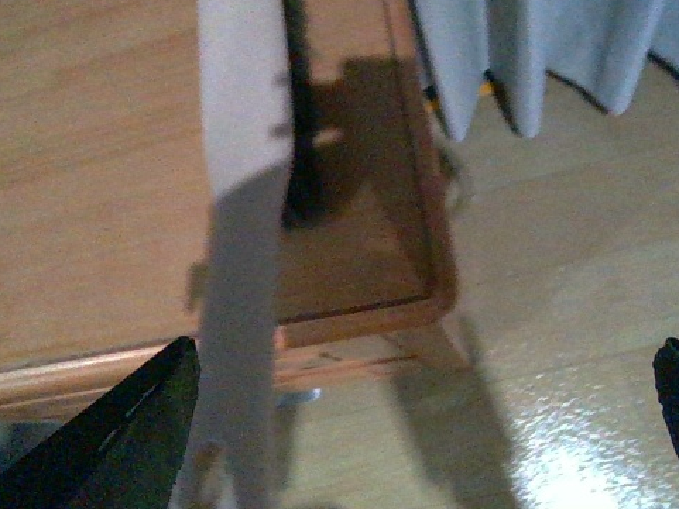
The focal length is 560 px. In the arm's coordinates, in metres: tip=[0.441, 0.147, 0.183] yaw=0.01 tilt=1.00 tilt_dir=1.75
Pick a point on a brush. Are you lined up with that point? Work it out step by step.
Brush: pixel (243, 171)
Going straight down, the gripper lands at: (520, 486)
Error right in the image ≈ -0.073 m
Error up in the image ≈ 0.086 m
Image right, in the arm's axes = (cos(yaw), sin(yaw)) = (cos(0.01), sin(0.01)) = (1.000, 0.010)
Image up, in the arm's axes = (-sin(yaw), cos(yaw)) = (-0.010, 1.000)
Move = error right × image right + error up × image up = -0.073 × (1.000, 0.010) + 0.086 × (-0.010, 1.000) = (-0.074, 0.085) m
New position = tip + move = (0.441, 0.147) + (-0.074, 0.085) = (0.367, 0.232) m
Length of the move = √((-0.074)² + 0.085²) = 0.113 m
Lined up (within 0.02 m)? 0.113 ≥ 0.02, so no
